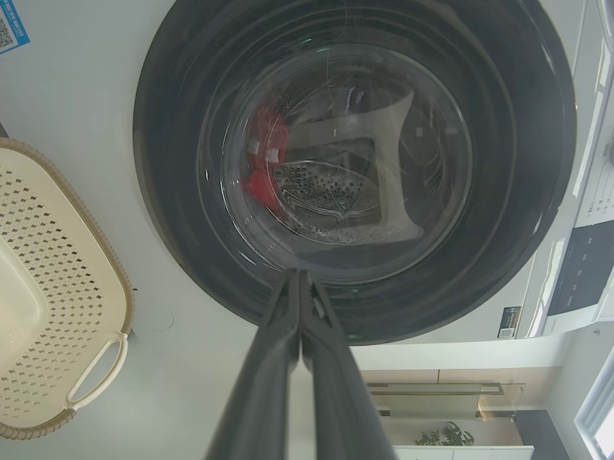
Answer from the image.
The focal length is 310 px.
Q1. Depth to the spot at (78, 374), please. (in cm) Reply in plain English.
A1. About 34.4 centimeters from the camera.

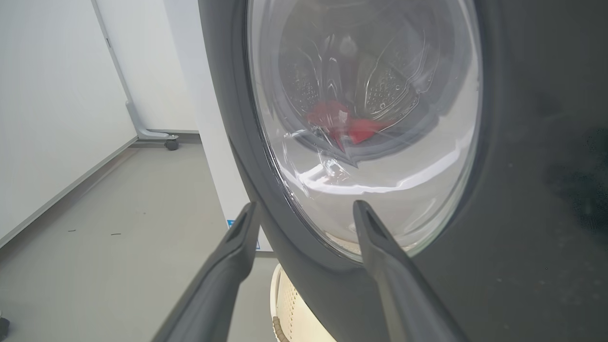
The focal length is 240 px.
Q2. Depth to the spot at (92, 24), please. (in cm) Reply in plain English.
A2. About 81.9 centimeters from the camera.

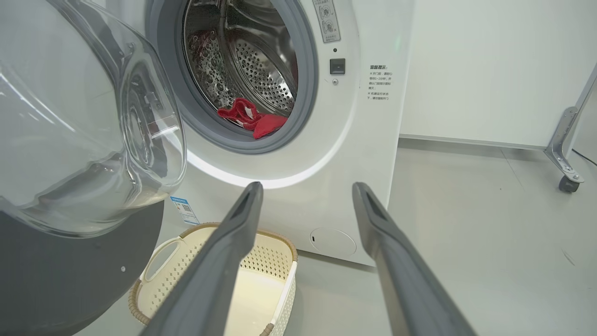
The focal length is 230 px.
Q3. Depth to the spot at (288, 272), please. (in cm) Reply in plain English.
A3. About 48.7 centimeters from the camera.

